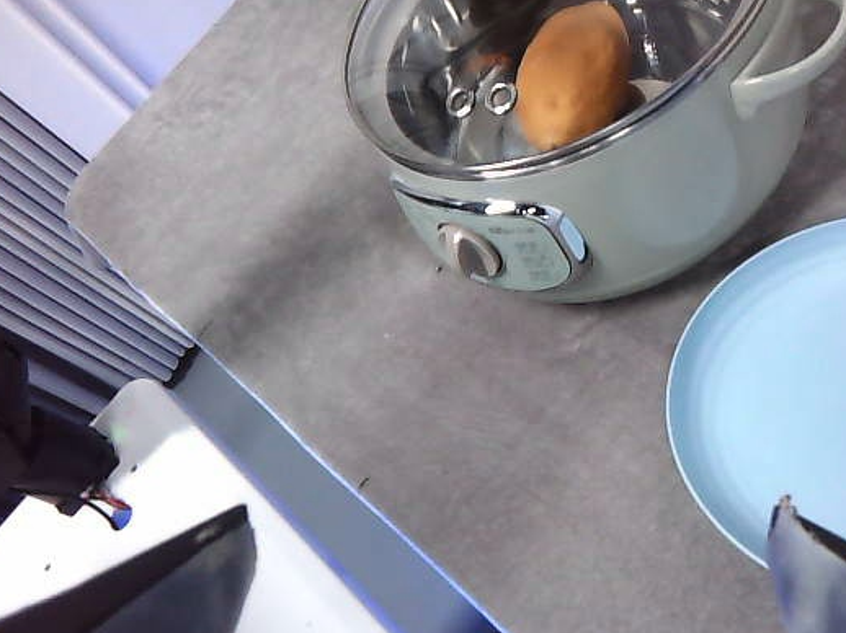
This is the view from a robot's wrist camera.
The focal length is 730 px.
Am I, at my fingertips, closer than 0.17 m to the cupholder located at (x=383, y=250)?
no cupholder visible
Find the potato. Give the pixel, then the depth in m.
(x=574, y=74), 0.404 m
